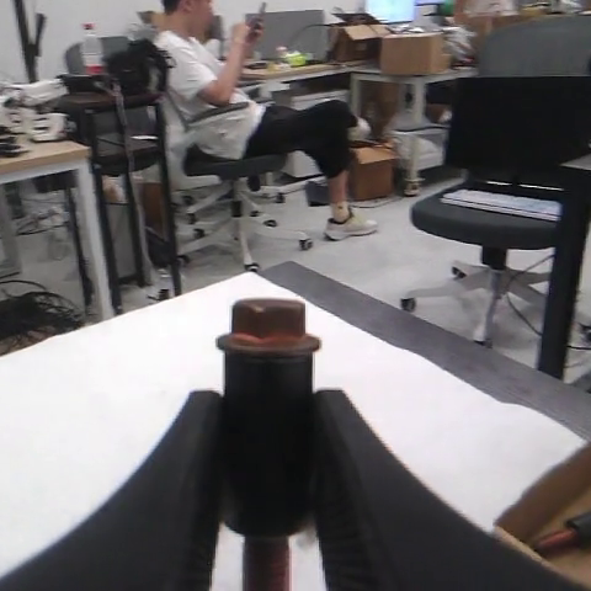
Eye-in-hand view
| object length the box at (409, 54) | 0.3 m. |
| estimated 3D distance, the white cloth at (223, 138) to the sleeve at (190, 74) | 0.3 m. |
| estimated depth of the box at (409, 54) | 3.3 m. |
| the sleeve z-depth | 2.3 m. |
